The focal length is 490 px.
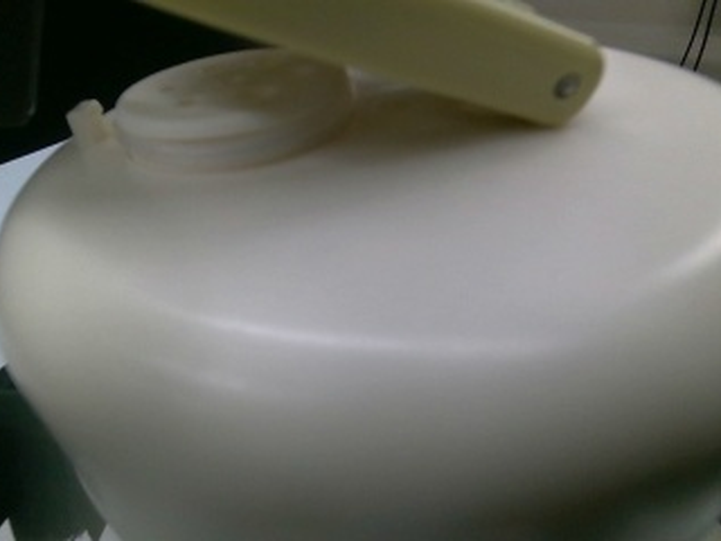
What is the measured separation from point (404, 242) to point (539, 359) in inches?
0.76

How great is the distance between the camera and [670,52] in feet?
3.602

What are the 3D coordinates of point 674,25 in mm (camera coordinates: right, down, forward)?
(667, -520, 1070)

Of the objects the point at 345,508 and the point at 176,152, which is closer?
the point at 345,508

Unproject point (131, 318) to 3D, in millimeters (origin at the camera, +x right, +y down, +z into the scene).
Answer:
(-24, 5, 51)

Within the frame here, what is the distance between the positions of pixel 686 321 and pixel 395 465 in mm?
32

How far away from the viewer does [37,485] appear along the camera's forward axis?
68mm

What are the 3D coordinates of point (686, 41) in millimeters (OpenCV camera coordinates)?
(694, -489, 1076)

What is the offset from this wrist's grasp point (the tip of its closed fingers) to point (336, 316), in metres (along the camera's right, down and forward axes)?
(-0.005, -0.002, -0.064)

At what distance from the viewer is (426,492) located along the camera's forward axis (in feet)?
0.148

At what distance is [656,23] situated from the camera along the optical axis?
107.8cm

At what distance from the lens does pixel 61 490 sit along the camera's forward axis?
69 mm

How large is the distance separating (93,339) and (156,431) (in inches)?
0.50

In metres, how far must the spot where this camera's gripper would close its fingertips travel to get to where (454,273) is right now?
0.060

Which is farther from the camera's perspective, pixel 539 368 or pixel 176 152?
pixel 176 152

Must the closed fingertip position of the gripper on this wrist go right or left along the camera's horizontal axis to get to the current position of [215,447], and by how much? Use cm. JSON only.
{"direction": "left", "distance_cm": 1.7}

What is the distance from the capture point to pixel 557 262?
2.12 inches

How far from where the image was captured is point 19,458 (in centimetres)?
6.7

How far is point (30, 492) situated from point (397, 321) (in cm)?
6.2

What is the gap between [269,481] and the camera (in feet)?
0.151

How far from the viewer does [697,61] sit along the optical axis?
1088 millimetres
